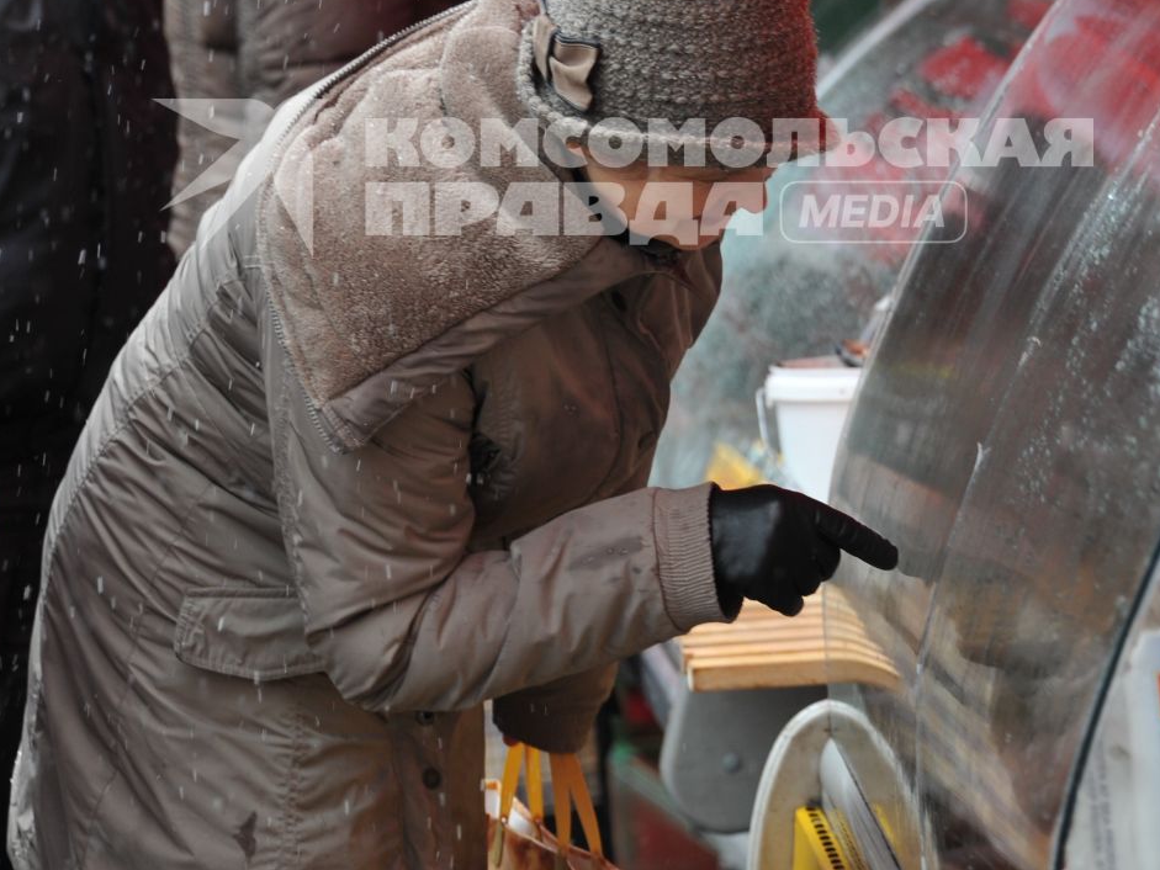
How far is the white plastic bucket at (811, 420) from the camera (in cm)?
307.4
